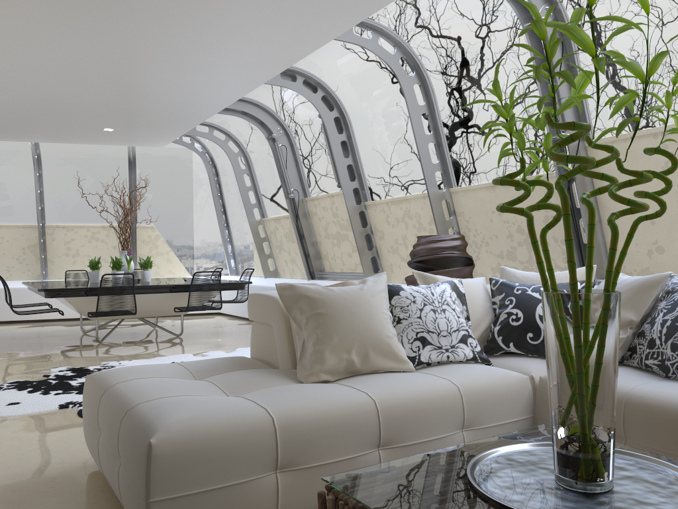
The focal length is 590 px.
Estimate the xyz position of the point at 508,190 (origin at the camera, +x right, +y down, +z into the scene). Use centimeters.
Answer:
(154, -58, 534)

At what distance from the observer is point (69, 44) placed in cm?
501

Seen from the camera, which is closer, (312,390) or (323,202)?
(312,390)

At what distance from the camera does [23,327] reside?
9.58 m

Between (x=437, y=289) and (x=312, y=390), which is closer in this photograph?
(x=312, y=390)

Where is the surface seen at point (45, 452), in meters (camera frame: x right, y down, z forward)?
(-1.61, 1.09, 3.22)

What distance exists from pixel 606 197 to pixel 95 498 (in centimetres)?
402

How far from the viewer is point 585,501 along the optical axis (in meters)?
1.47

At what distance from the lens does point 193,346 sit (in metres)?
7.14

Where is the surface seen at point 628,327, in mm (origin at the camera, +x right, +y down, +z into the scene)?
(1424, 357, 2893)

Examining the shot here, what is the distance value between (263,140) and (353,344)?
682cm

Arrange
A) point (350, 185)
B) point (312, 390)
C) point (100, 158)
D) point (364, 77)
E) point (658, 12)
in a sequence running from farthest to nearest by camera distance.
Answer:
point (100, 158), point (350, 185), point (364, 77), point (658, 12), point (312, 390)

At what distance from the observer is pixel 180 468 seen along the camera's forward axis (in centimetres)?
195

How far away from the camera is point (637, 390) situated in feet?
8.13

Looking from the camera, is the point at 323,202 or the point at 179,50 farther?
the point at 323,202

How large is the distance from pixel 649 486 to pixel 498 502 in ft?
1.42

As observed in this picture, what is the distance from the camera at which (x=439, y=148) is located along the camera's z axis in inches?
235

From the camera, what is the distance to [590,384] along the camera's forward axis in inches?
59.4

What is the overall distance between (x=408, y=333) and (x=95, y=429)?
1568 mm

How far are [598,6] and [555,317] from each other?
3.55 metres

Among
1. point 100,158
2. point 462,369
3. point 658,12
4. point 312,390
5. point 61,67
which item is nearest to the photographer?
point 312,390

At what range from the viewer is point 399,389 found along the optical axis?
2530 millimetres

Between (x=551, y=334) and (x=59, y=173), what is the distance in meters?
10.5
